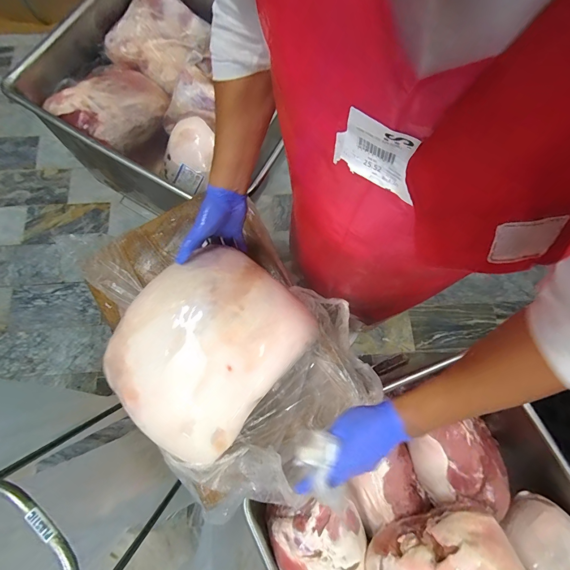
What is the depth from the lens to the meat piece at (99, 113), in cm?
95.2
